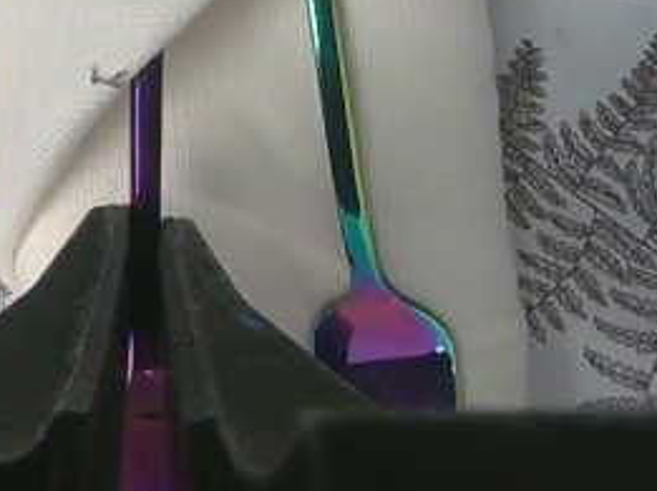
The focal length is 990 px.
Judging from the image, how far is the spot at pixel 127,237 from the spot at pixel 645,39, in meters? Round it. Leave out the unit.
0.09
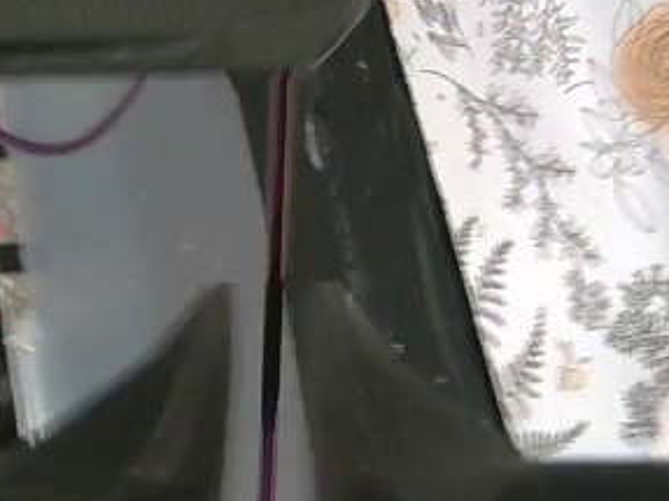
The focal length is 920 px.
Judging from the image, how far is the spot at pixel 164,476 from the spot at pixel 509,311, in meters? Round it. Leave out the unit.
0.30
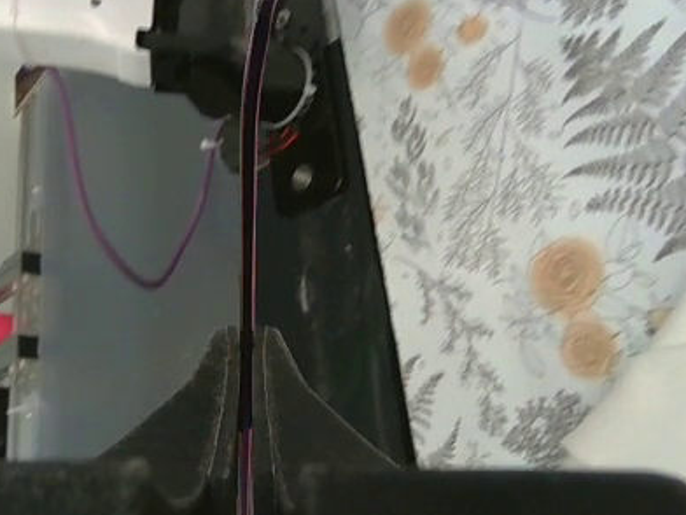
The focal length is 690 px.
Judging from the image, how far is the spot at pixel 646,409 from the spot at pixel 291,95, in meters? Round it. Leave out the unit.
0.33
